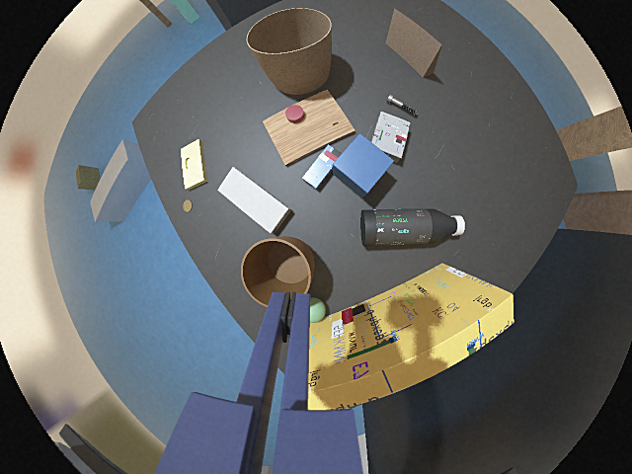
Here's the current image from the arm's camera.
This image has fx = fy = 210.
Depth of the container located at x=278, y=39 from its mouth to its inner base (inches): 4
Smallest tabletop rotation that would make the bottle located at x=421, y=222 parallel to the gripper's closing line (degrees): 4
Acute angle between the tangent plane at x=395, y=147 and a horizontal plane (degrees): 0
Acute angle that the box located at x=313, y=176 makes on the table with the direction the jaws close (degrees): 54
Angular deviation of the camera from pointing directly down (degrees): 7
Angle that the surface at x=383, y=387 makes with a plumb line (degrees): 90
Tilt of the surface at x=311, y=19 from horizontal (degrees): 89
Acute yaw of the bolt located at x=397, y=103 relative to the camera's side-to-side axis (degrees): 30
